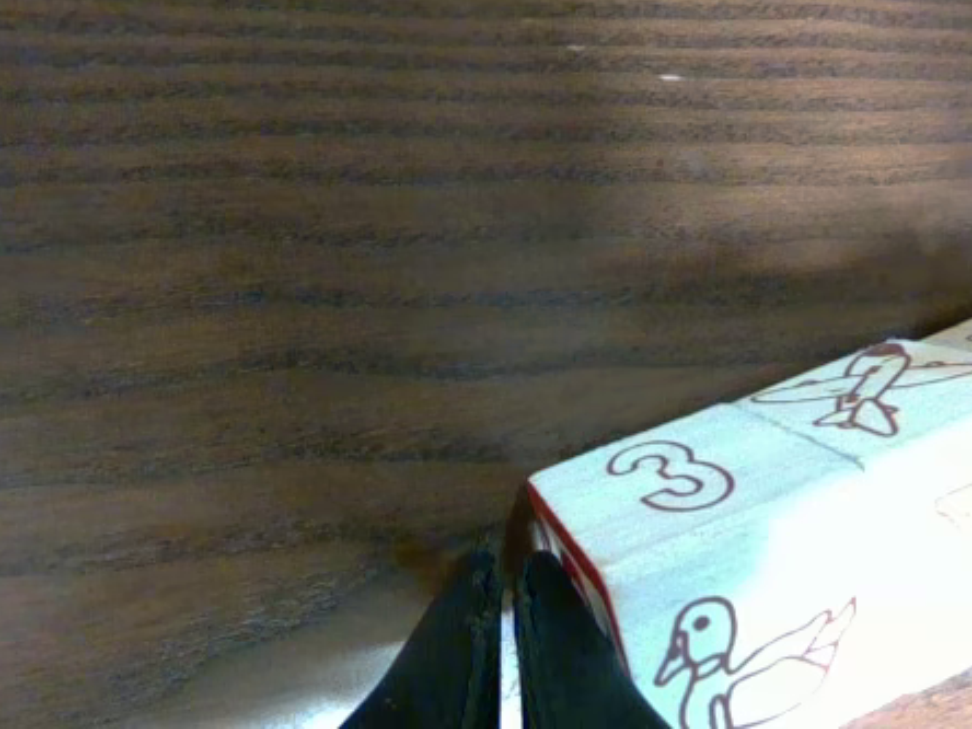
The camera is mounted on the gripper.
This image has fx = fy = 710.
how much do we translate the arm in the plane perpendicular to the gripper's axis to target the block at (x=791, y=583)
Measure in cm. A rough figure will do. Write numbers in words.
three centimetres right, then one centimetre up
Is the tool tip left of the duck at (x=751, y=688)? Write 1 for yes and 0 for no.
1
